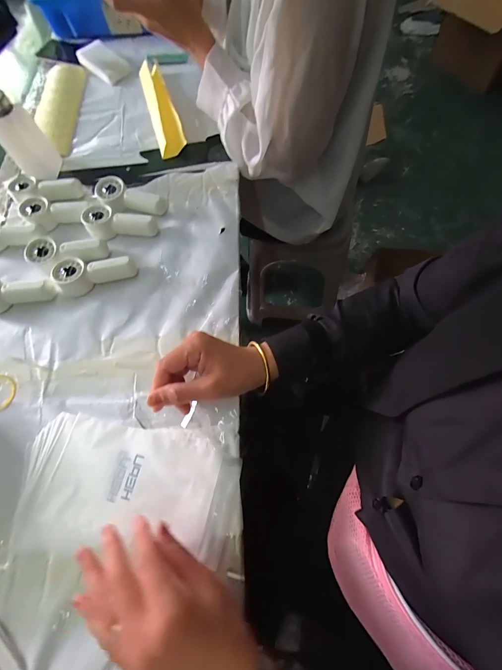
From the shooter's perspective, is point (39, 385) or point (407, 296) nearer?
point (407, 296)

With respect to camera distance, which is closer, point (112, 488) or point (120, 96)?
point (112, 488)

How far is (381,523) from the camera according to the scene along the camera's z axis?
305 millimetres

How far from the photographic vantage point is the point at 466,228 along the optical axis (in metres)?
1.139

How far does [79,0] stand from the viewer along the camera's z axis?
2.198 ft

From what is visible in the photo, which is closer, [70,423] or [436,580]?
[436,580]

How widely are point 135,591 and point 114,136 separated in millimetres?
708

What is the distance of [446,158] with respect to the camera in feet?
4.706

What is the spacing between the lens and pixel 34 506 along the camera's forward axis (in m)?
0.347

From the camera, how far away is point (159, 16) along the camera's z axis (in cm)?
41.1

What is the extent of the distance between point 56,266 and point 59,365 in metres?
0.141

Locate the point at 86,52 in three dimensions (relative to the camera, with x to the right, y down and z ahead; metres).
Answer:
(-0.340, -0.582, 0.629)

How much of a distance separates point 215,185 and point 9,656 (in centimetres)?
62.7

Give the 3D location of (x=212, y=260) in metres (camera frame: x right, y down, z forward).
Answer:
(-0.056, -0.110, 0.451)

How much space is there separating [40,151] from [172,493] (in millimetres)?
577

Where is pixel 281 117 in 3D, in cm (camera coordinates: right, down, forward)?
(4.3, -31.0, 43.5)

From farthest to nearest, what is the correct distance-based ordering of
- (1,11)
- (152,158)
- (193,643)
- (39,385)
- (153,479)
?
(1,11) > (152,158) > (39,385) > (153,479) > (193,643)

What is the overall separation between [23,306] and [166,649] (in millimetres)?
443

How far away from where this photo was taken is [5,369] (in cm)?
41.2

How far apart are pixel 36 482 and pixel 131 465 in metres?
0.114

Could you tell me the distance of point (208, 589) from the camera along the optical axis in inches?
10.02

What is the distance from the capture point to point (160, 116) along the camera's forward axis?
56.3 centimetres

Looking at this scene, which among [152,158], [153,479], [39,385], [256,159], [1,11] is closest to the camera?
[153,479]
